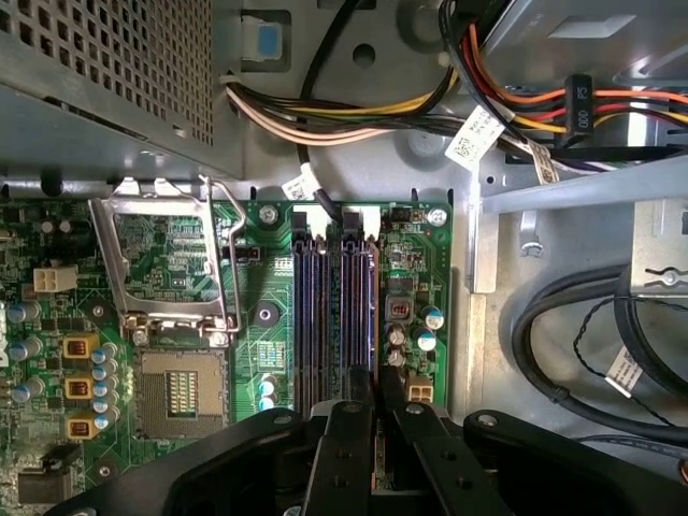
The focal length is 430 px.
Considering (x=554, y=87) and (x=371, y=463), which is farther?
(x=554, y=87)

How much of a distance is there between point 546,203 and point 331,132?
0.095 meters

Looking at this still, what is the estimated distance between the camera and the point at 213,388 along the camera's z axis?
0.615 feet

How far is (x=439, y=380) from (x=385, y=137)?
0.111 m

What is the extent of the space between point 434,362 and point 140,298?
0.132 m

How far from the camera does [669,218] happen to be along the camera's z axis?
138mm

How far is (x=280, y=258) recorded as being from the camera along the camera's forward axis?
0.605 feet

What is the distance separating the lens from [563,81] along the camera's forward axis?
16.1 centimetres

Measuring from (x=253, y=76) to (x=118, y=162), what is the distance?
3.19 inches

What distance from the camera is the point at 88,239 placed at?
18.3 cm

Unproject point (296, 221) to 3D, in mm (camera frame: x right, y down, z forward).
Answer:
(-19, -16, 165)

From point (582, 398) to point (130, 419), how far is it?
0.212 m

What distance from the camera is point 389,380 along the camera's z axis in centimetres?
15.1

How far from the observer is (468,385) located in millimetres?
201

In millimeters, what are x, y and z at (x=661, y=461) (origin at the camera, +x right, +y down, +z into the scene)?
(146, 91, 193)

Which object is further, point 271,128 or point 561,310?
point 561,310

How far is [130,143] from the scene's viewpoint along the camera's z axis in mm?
100

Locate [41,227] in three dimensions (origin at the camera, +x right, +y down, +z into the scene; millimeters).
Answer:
(-133, -16, 184)

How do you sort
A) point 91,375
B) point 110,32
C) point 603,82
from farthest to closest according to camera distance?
point 91,375, point 603,82, point 110,32

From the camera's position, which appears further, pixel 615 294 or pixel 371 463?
pixel 615 294

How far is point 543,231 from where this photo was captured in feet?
0.640

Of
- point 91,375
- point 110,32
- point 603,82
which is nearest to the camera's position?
point 110,32

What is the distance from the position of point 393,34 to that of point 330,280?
4.38 inches
